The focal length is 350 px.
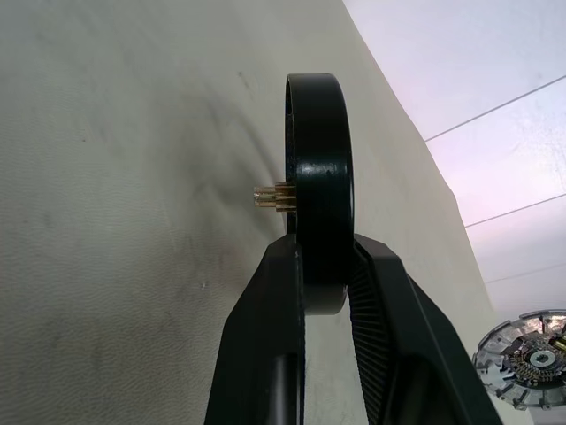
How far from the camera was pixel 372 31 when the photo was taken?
680 millimetres

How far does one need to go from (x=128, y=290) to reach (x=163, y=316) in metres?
0.01

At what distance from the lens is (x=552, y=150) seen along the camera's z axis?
874mm

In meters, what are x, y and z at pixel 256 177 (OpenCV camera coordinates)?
(-0.016, -0.021, 0.190)

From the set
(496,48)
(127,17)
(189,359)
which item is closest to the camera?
(189,359)

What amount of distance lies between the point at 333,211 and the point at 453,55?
0.78 metres

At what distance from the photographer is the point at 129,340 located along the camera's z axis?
0.331 feet

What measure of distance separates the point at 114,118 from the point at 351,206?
0.10 meters

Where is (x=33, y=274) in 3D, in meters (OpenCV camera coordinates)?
(-0.066, 0.015, 0.089)

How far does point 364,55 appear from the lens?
0.65 metres

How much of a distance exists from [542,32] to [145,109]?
0.82 m

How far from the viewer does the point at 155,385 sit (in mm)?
102

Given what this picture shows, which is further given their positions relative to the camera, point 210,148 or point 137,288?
point 210,148

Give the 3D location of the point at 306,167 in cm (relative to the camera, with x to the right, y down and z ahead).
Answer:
(0.5, -1.2, 8.6)

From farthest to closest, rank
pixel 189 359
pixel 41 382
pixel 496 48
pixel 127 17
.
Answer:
pixel 496 48
pixel 127 17
pixel 189 359
pixel 41 382

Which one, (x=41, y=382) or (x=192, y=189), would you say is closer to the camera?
(x=41, y=382)

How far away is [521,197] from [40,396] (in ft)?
3.89

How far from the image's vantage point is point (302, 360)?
61mm

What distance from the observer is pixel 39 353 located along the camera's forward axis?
0.08 meters

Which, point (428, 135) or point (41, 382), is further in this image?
point (428, 135)

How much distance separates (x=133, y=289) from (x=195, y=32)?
6.19 inches

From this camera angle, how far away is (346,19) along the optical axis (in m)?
0.62

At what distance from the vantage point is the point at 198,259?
13.5cm
